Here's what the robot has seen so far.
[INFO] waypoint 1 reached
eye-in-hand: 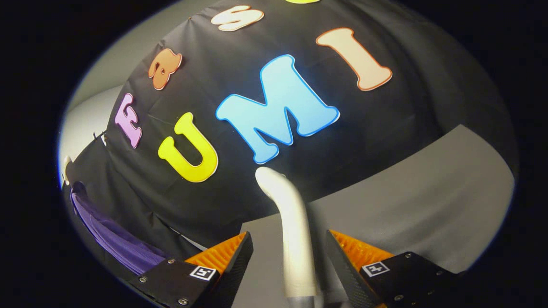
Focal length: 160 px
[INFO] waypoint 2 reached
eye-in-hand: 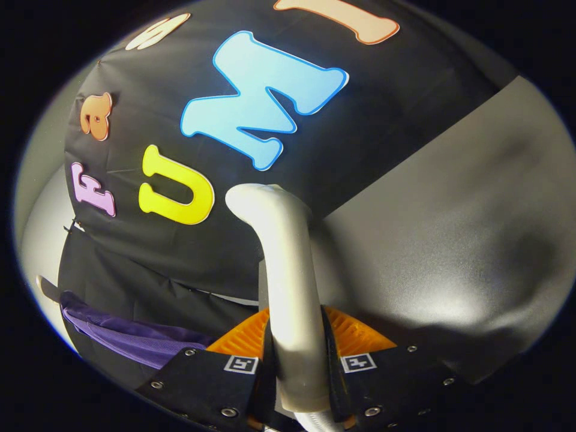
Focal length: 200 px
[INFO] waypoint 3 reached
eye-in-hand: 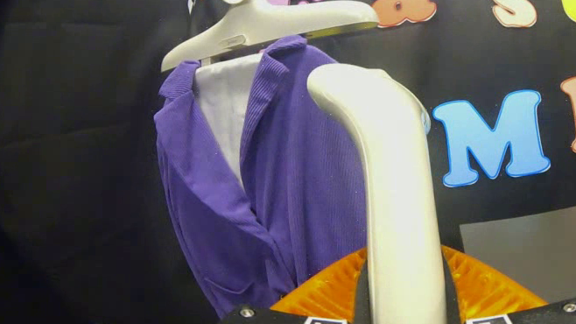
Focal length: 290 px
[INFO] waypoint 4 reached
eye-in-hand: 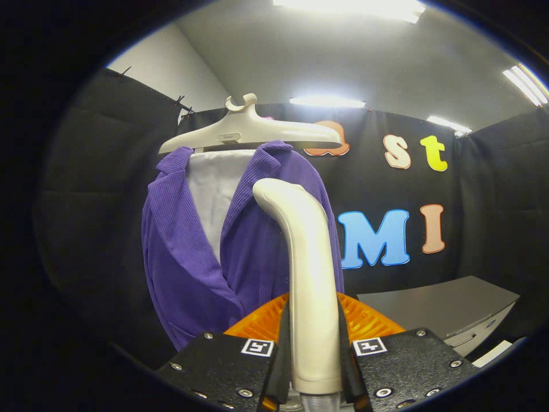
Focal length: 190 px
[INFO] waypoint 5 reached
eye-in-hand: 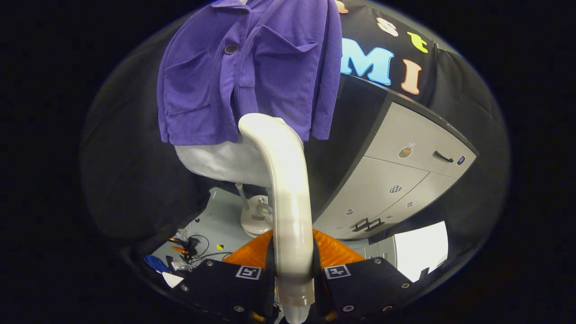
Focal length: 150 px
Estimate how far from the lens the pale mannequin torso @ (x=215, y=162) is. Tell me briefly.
Estimated at 28.0 cm.
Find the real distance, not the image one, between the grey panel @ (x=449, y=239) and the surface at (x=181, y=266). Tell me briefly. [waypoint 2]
roughly 96.1 cm
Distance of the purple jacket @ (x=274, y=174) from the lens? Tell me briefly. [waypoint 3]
That's 35.1 cm.
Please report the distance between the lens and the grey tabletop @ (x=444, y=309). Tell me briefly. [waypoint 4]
That's 26.1 cm.
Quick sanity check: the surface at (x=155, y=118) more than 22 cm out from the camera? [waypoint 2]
yep
